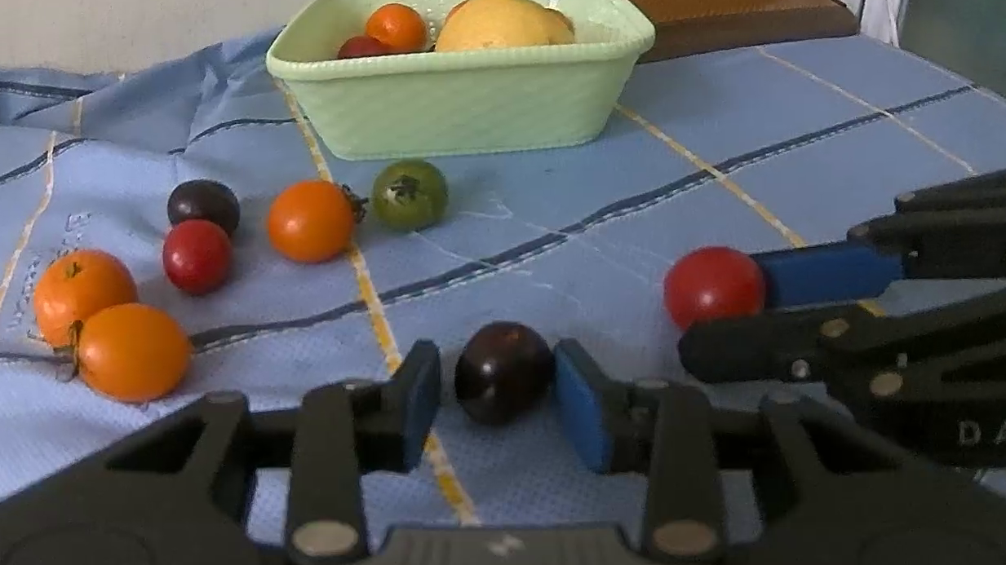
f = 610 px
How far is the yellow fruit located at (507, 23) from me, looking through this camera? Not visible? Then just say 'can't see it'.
It's 248 mm away.
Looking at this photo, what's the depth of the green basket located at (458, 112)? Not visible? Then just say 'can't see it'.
Its depth is about 251 mm.
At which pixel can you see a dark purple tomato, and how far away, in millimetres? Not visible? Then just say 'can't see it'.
(504, 373), 142 mm
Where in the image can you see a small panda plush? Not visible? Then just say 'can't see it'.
can't see it
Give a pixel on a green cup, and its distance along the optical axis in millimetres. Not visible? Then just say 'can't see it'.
can't see it
